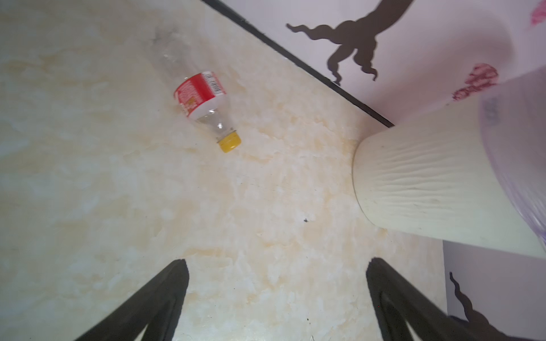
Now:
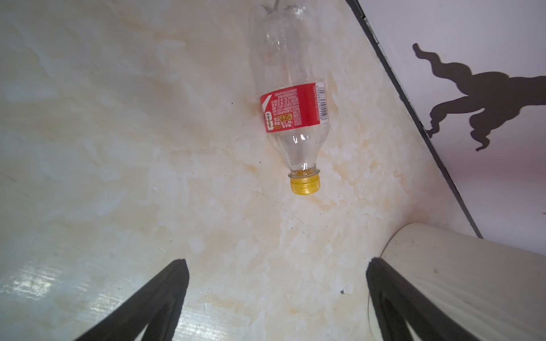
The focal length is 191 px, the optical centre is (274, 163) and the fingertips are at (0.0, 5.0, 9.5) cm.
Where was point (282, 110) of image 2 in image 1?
[187, 98]
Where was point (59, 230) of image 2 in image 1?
[60, 231]
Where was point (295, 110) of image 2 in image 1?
[194, 94]
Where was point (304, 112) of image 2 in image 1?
[201, 93]
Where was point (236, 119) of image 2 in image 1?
[166, 120]
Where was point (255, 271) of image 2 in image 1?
[222, 222]
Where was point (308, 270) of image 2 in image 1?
[268, 211]
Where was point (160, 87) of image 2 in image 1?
[100, 116]
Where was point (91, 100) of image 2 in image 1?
[54, 139]
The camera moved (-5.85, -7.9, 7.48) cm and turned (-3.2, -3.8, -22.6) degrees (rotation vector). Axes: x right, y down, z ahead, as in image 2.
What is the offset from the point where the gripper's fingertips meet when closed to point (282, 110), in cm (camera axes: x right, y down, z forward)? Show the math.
Same point in image 1: (187, 98)
Lens distortion: small
With the camera's turn undone = (187, 98) rotated by (3.2, 3.8, 22.6) degrees = (233, 61)
Shift in x = 233 - 282 = -49 px
Pixels from centre = 233 - 274 = -41 px
Depth = (focal length * move right - pixels from centre * move ahead) / shift = (191 * (-5.85) - (-41) * 7.48) / (-49) = (-1117.35 - (-306.68)) / (-49) = -810.67 / (-49) = 16.5 cm
Right of the camera ≈ 0.6 cm
Down from the camera ≈ -4.3 cm
From the fingertips = (right, down, depth) - fingertips = (0.6, -4.3, 16.5) - (0.0, 5.0, 9.5) = (0.6, -9.3, 7.0) cm
If I closed now, would that point be between the fingertips? no
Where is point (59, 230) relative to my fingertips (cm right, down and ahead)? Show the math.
Same point in image 1: (60, 231)
Lens distortion: small
With the camera's turn undone = (60, 231) rotated by (3.2, 3.8, 22.6) degrees = (81, 137)
Shift in y = 137 - 230 = -93 px
Pixels from centre = 137 - 163 = -26 px
Depth = (focal length * move down - pixels from centre * move ahead) / shift = (191 * (-7.9) - (-26) * 7.48) / (-93) = (-1508.9 - (-194.48)) / (-93) = -1314.42 / (-93) = 14.1 cm
Right of the camera ≈ -16.1 cm
Down from the camera ≈ 4.7 cm
From the fingertips = (right, down, depth) - fingertips = (-16.1, 4.7, 14.1) - (0.0, 5.0, 9.5) = (-16.1, -0.3, 4.6) cm
If I closed now, would that point be between the fingertips? no
